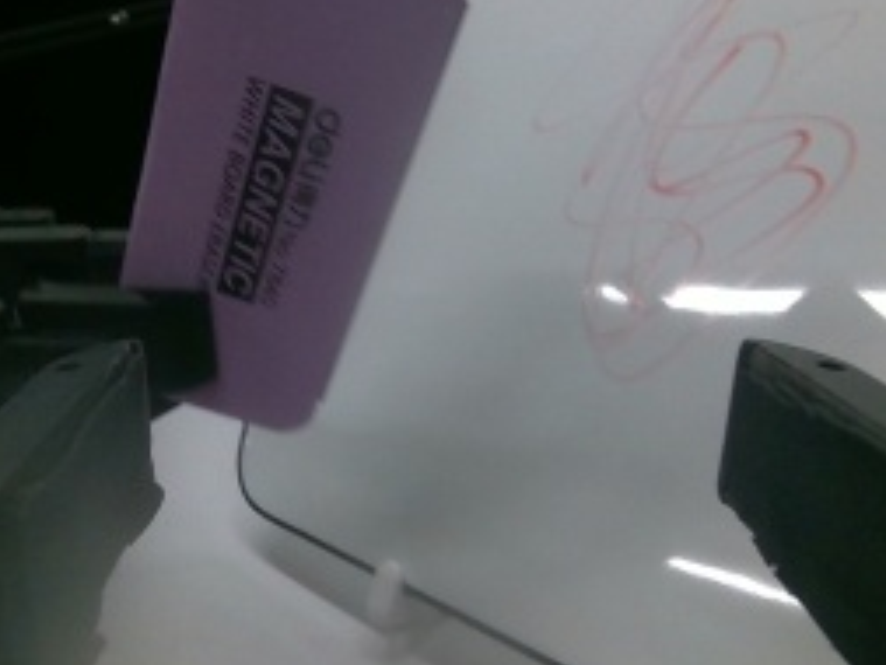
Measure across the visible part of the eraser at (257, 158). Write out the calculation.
Physical span ≈ 5.0 cm
Edges: (150, 138), (401, 187)
Span in pixels = √((401 − 150)² + (187 − 138)²) = 256 px
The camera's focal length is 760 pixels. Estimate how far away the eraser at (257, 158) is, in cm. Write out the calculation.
Depth = focal length × physical span / span in pixels = 760 × 5.0 / 256 = 14.8 cm
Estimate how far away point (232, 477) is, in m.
0.446
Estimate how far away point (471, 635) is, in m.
0.281
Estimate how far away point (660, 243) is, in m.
0.234
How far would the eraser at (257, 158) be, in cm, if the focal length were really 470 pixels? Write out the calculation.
Depth = focal length × physical span / span in pixels = 470 × 5.0 / 256 = 9.2 cm
